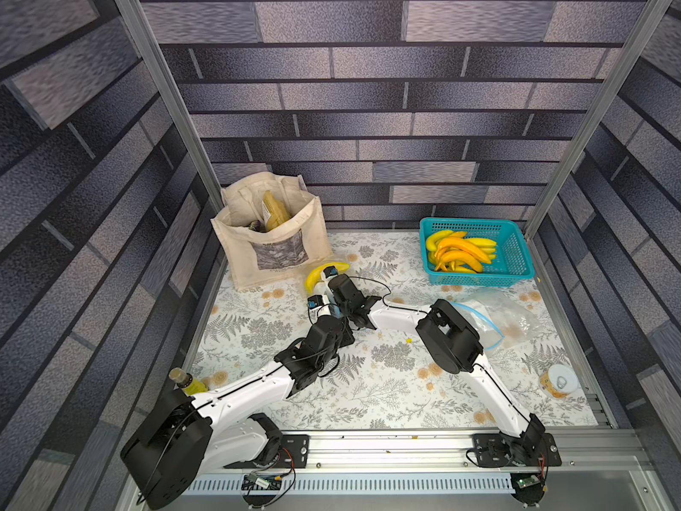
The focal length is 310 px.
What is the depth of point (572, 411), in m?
0.818
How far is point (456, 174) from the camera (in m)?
1.088
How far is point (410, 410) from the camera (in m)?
0.818
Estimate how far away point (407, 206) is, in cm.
119.2
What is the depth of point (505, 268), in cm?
111.0
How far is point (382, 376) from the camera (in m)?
0.877
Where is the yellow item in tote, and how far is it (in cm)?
(279, 213), 95.6 cm
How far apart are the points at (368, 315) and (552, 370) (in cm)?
52.1
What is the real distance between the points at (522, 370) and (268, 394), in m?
0.713
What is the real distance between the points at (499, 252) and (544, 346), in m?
0.372
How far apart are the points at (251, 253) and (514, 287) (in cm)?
88.0
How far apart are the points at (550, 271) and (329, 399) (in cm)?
90.1
